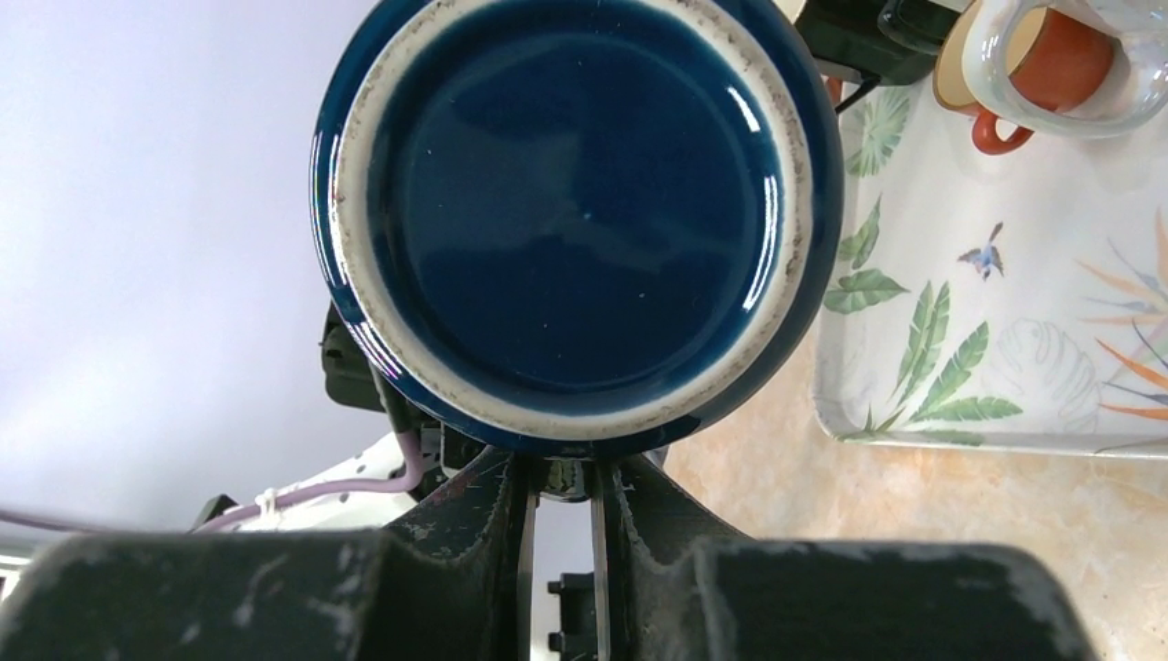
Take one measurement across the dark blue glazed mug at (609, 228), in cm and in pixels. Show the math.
Real size: about 7.7 cm
Endpoints: (314, 228), (838, 228)
Size in pixels = 838 - 314 = 524 px
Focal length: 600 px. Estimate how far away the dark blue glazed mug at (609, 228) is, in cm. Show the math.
Depth = focal length * real size / size in pixels = 600 * 7.7 / 524 = 8.8 cm
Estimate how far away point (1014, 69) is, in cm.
26.7
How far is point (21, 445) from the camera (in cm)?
66.8
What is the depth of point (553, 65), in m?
0.086
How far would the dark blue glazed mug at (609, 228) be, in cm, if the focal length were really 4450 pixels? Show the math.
Depth = focal length * real size / size in pixels = 4450 * 7.7 / 524 = 65.4 cm
